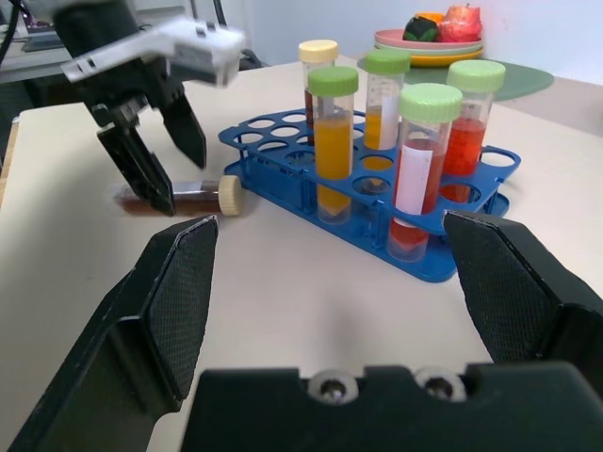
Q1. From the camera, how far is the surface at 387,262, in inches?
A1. approximately 10.2 in

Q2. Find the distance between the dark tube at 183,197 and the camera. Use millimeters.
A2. approximately 307 mm

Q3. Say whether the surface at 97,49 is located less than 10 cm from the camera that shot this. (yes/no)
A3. no

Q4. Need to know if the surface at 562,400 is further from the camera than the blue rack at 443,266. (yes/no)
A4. no

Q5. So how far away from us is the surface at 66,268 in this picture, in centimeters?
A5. approximately 27.1 cm

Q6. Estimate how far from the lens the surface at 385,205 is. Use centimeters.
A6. approximately 23.9 cm

